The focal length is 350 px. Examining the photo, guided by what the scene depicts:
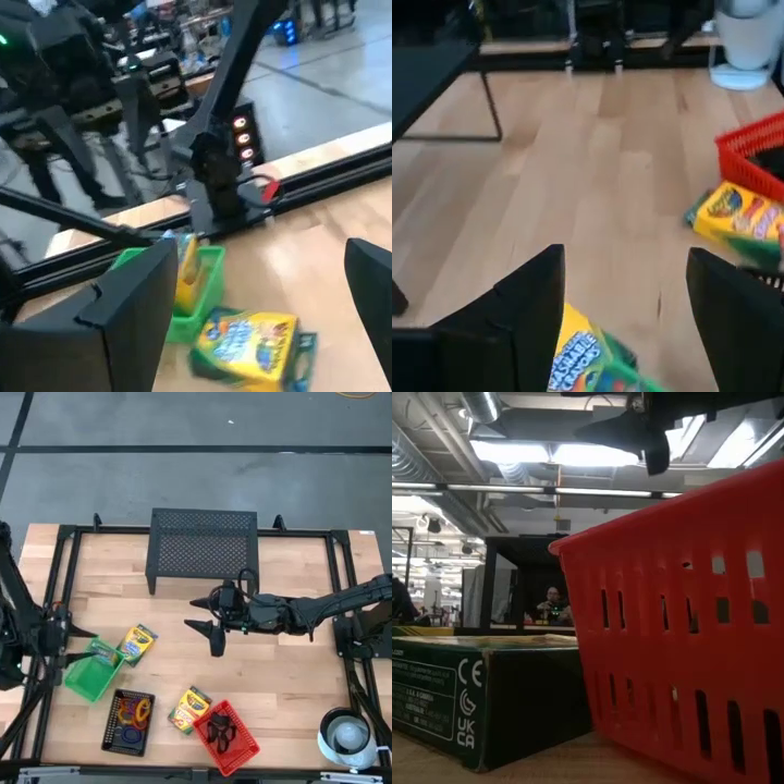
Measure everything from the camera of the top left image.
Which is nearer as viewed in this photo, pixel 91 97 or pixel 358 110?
pixel 91 97

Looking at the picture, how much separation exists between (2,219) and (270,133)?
2.358m

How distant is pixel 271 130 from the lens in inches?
122.75

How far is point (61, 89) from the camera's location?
0.339 m

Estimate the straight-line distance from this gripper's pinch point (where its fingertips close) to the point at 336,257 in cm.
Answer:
37.0

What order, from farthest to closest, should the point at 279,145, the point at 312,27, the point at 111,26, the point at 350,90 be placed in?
the point at 312,27
the point at 350,90
the point at 279,145
the point at 111,26

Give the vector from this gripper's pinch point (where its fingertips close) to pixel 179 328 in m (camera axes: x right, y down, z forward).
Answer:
(-0.039, 0.122, 0.269)

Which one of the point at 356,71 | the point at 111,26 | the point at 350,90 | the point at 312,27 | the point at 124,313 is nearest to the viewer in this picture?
the point at 124,313

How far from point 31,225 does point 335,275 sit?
2798mm

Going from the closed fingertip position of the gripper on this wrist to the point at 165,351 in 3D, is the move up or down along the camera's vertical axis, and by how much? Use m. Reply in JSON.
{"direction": "down", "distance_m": 0.156}

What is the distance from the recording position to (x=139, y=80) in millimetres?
335

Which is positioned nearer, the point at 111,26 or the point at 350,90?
the point at 111,26

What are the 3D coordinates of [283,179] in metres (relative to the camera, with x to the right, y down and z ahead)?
(0.154, -0.030, 0.608)

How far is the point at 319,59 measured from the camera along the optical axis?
4.618 metres

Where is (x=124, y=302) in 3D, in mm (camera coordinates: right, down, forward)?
(-13, 20, 68)

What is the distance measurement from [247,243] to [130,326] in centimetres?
45.9

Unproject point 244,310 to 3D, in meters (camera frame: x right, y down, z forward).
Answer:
(0.053, 0.124, 0.380)

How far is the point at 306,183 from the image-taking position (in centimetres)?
58.8

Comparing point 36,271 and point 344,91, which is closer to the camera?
point 36,271

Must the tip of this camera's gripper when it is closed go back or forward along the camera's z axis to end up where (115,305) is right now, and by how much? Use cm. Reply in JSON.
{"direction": "back", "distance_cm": 4.1}

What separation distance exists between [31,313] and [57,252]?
14.6cm

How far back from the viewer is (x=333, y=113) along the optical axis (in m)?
3.020

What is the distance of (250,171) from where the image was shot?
63.0 centimetres

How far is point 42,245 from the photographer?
2513 mm

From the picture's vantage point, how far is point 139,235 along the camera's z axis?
549 millimetres

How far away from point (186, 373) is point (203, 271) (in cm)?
11.0
